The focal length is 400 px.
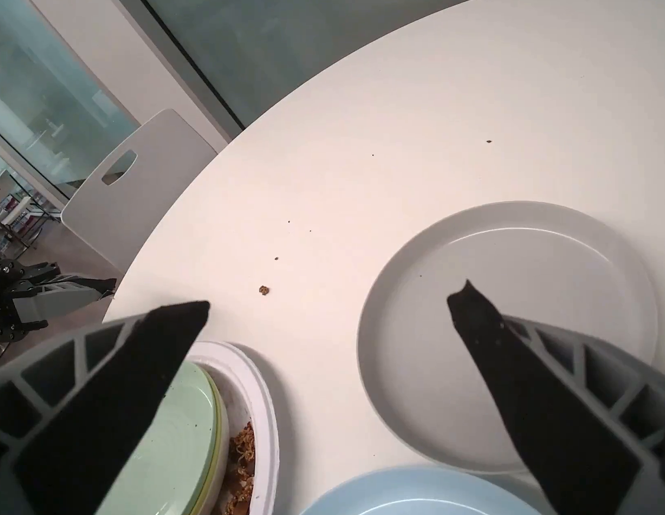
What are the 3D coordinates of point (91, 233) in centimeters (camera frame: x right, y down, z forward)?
(-62.2, -5.4, 97.0)

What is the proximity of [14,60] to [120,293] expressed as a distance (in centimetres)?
240.3

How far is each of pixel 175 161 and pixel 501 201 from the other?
1020 millimetres

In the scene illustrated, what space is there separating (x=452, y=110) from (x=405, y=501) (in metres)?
0.39

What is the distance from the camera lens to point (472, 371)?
0.25 metres

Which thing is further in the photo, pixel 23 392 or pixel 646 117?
pixel 646 117

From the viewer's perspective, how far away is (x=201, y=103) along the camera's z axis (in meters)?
1.23

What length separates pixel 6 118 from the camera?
2.80 m

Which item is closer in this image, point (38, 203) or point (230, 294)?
point (230, 294)

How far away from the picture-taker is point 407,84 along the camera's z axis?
52.6cm

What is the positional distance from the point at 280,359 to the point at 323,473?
0.10m

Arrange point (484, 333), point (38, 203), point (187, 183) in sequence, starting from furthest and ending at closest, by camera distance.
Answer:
point (38, 203) → point (187, 183) → point (484, 333)

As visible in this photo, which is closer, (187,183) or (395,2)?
(395,2)

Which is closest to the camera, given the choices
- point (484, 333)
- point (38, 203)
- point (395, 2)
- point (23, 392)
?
point (23, 392)

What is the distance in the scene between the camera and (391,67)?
0.58 meters

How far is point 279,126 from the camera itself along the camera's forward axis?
26.31 inches

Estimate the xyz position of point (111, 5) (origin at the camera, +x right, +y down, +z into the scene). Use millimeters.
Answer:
(-662, -733, 1001)

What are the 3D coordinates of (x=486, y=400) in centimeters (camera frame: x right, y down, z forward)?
(9.1, 8.5, 23.5)

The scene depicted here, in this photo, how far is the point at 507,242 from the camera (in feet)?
0.95

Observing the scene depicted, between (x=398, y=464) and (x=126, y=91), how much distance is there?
1.58 m

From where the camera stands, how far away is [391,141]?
0.46 meters

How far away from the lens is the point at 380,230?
37.2 cm

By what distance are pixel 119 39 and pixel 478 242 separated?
1.34 metres
